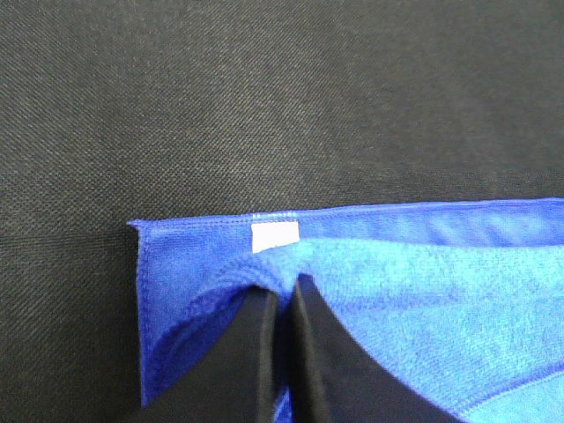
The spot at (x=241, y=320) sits ninety-one millimetres from the camera.
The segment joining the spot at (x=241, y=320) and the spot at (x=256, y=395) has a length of twenty-seven millimetres.
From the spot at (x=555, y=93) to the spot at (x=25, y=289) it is three hundred seventy-eight millimetres.
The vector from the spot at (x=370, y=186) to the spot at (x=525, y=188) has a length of one hundred fourteen millimetres.
